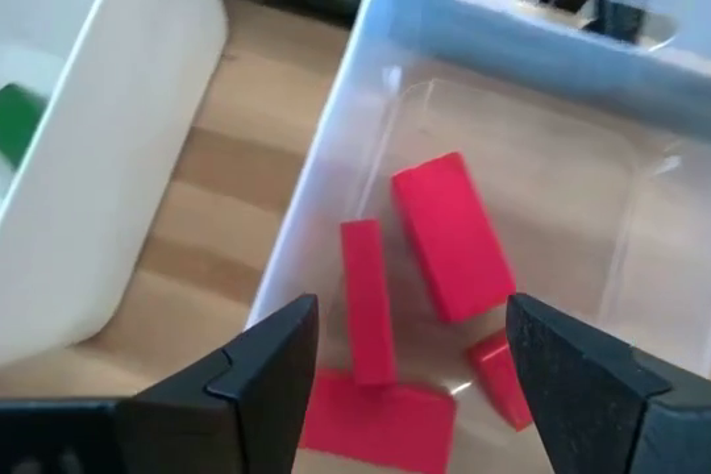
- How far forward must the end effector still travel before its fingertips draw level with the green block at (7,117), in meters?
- 0.093 m along the approach axis.
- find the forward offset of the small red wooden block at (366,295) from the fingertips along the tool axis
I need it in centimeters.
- Estimated 4.5 cm.
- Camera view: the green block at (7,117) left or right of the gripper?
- It's left for the green block at (7,117).
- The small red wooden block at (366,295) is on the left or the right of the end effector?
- Easy: left.
